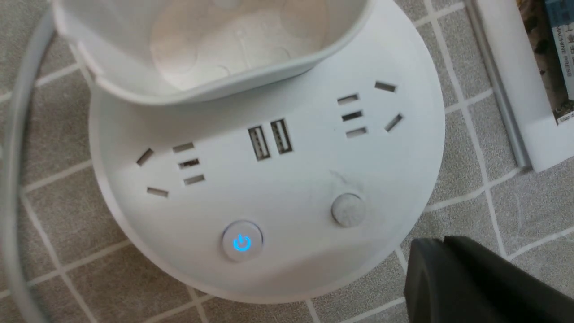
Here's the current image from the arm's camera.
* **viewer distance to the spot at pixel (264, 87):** 15 centimetres
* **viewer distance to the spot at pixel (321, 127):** 15 centimetres
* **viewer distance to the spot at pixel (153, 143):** 15 centimetres
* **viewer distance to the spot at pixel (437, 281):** 9 centimetres
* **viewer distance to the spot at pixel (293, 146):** 15 centimetres
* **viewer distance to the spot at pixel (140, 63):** 13 centimetres
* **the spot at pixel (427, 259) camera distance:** 10 centimetres
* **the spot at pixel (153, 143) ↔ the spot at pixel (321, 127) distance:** 6 centimetres
